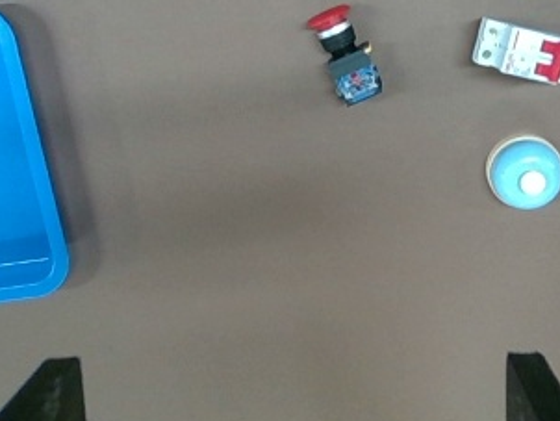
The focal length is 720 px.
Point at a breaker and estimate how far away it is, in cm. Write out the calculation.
Location: (525, 52)
Endpoints: (519, 79), (531, 30)
Size in pixels = √((531 − 519)² + (79 − 30)²) = 50 px
True size ≈ 3.7 cm
Distance from the camera = focal length × true size ÷ size in pixels = 720 × 3.7 ÷ 50 = 53.3 cm
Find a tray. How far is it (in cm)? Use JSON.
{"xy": [25, 123], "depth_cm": 60.5}
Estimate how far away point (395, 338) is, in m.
0.66
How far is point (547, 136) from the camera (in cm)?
61.6
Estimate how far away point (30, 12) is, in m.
0.62
